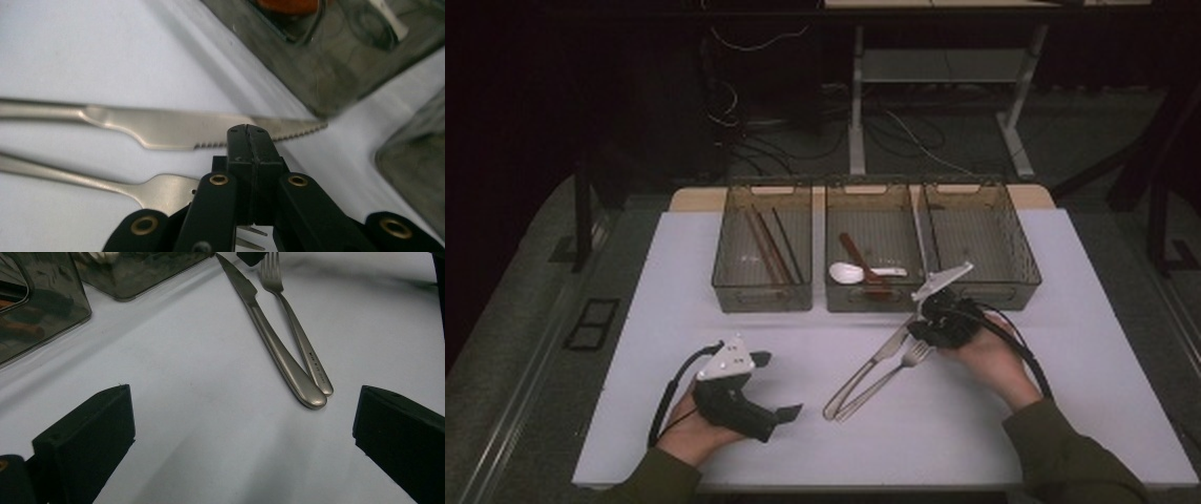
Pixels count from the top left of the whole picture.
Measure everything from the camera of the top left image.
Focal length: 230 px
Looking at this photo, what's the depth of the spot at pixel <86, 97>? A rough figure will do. 126mm
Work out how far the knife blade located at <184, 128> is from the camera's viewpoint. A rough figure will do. 120mm
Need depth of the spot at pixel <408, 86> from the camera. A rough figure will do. 132mm
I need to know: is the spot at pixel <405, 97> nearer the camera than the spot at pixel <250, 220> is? no
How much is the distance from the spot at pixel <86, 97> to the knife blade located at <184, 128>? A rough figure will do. 58mm
